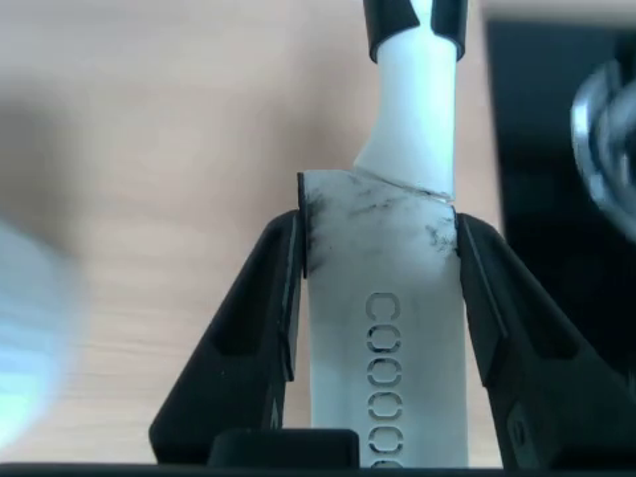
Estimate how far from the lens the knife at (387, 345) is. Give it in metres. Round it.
The estimated depth of the knife at (387, 345) from the camera is 0.13 m.

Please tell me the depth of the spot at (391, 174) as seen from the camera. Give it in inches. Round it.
The range from the camera to the spot at (391, 174) is 5 in.

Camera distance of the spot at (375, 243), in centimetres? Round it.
From where the picture was taken, the spot at (375, 243) is about 13 cm away.

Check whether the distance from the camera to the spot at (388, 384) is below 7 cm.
nope

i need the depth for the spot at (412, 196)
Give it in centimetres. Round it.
The spot at (412, 196) sits 13 cm from the camera.

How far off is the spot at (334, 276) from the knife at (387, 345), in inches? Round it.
distance from the knife at (387, 345) to the spot at (334, 276) is roughly 1 in

